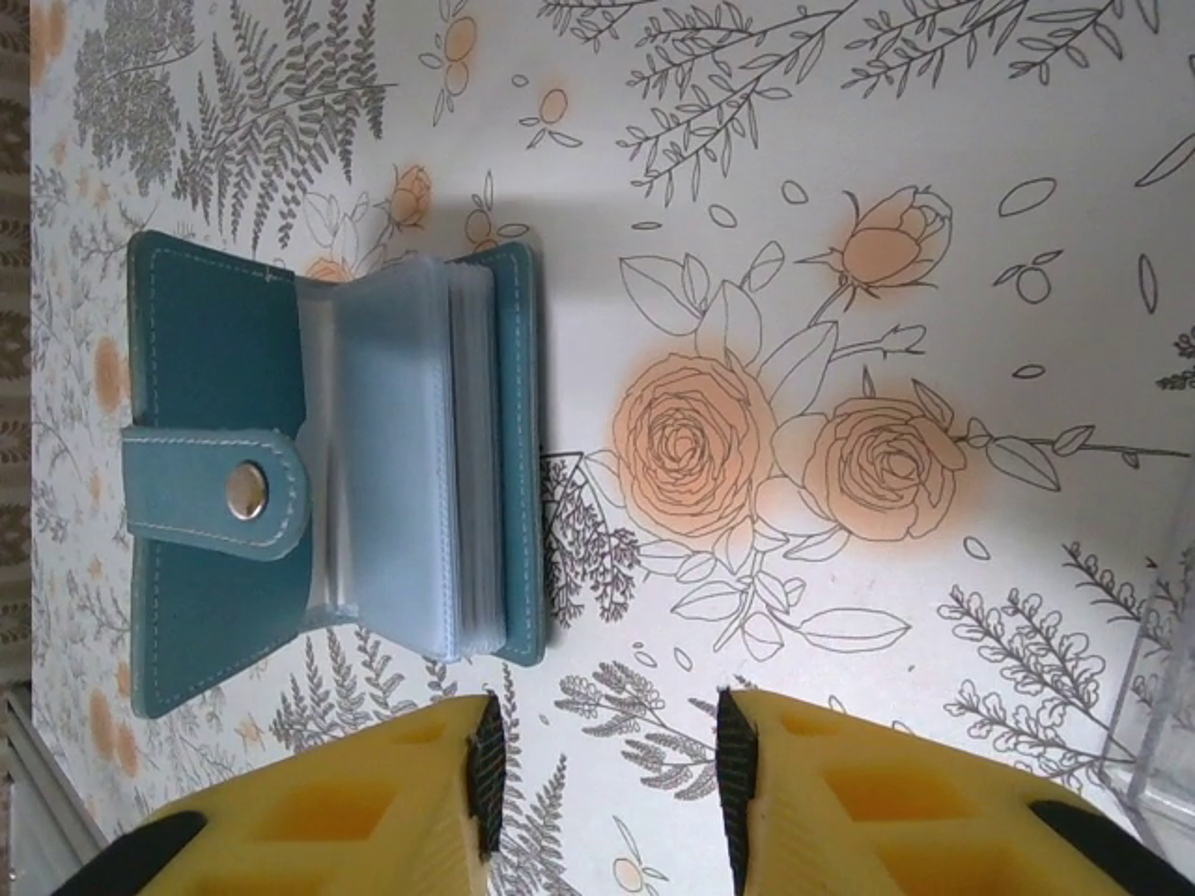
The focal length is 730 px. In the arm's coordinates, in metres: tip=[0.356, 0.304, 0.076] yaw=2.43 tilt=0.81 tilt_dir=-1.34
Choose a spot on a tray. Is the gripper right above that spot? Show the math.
Tray: pixel (1167, 719)
Spot straight below the gripper: (813, 629)
Gap right in the image: about 0.054 m
Gap up in the image: about -0.006 m
Image right, in the arm's axes = (cos(yaw), sin(yaw)) = (cos(2.43), sin(2.43)) = (-0.757, 0.653)
Image up, in the arm's axes = (-sin(yaw), cos(yaw)) = (-0.653, -0.757)
Move = gap right * image right + gap up * image up = 0.054 * (-0.757, 0.653) + (-0.006) * (-0.653, -0.757) = (-0.037, 0.040) m
Goal = tip + move = (0.356, 0.304) + (-0.037, 0.040) = (0.319, 0.344) m
Length of the move = sqrt((-0.037)^2 + 0.040^2) = 0.054 m
Lined up (within 0.02 m)? 0.054 >= 0.02, so no
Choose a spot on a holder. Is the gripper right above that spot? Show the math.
Holder: pixel (337, 495)
Spot straight below the gripper: (813, 629)
Gap right in the image: about -0.122 m
Gap up in the image: about 0.025 m
Image right, in the arm's axes = (cos(yaw), sin(yaw)) = (cos(2.43), sin(2.43)) = (-0.757, 0.653)
Image up, in the arm's axes = (-sin(yaw), cos(yaw)) = (-0.653, -0.757)
Move = gap right * image right + gap up * image up = -0.122 * (-0.757, 0.653) + 0.025 * (-0.653, -0.757) = (0.076, -0.099) m
Goal = tip + move = (0.356, 0.304) + (0.076, -0.099) = (0.432, 0.205) m
Length of the move = sqrt(0.076^2 + (-0.099)^2) = 0.125 m
Lined up (within 0.02 m)? 0.125 >= 0.02, so no
